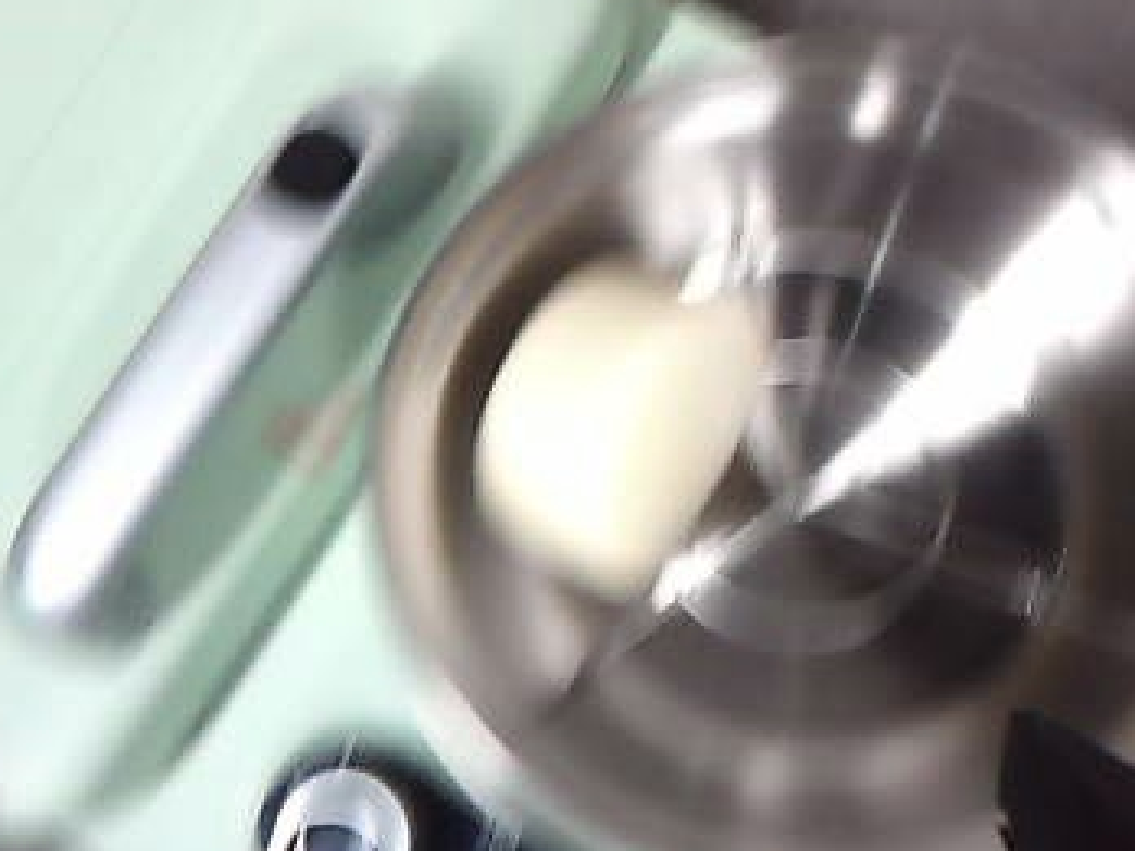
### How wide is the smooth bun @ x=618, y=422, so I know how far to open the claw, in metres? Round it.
The width of the smooth bun @ x=618, y=422 is 0.05 metres.

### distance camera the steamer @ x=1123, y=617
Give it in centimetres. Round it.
The steamer @ x=1123, y=617 lies at roughly 26 centimetres from the camera.

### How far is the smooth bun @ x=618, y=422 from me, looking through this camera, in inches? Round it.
The camera is separated from the smooth bun @ x=618, y=422 by 10 inches.

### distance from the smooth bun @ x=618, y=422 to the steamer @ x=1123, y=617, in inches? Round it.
The straight-line distance between the smooth bun @ x=618, y=422 and the steamer @ x=1123, y=617 is 4 inches.

